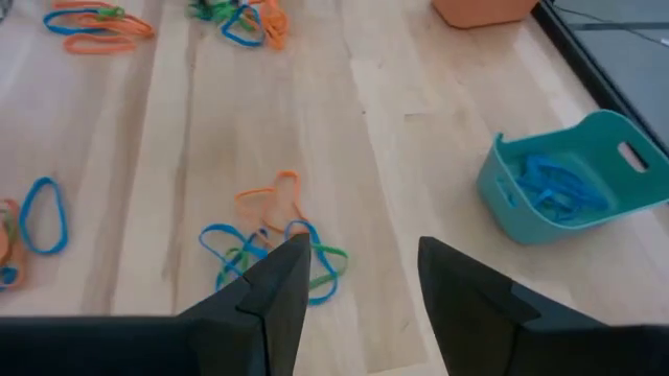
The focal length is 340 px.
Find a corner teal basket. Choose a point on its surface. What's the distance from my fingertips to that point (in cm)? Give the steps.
Where the fingertips would meet: pixel (369, 246), depth ≈ 10.9 cm
Corner teal basket: pixel (581, 146), depth ≈ 35.7 cm
Forward = object depth − fingertip depth = 35.7 − 10.9 = 24.8 cm
Right of the fingertips ≈ 25.1 cm
Down from the fingertips ≈ -6.4 cm
Straight-line distance = √(forward² + right² + down²) = √(24.8² + 25.1² + (-6.4)²) = 35.9 cm
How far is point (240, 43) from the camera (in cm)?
42.2
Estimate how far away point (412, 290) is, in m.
0.282
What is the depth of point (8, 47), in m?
0.387
